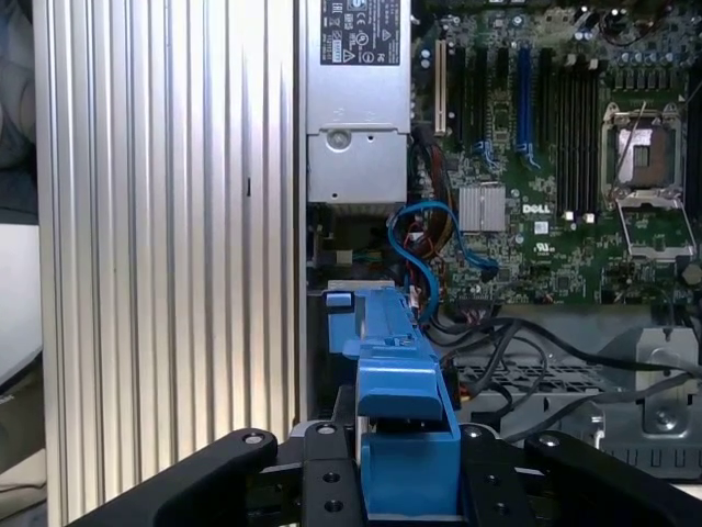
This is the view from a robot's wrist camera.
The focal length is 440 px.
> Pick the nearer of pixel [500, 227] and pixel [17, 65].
pixel [500, 227]
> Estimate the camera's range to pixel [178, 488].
8.8cm
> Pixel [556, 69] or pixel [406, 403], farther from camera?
pixel [556, 69]
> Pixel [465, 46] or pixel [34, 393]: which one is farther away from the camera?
pixel [34, 393]
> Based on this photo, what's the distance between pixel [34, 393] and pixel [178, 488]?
52.3cm
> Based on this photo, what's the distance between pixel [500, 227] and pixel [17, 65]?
57.3cm
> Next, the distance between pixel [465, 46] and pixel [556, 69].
9.0cm
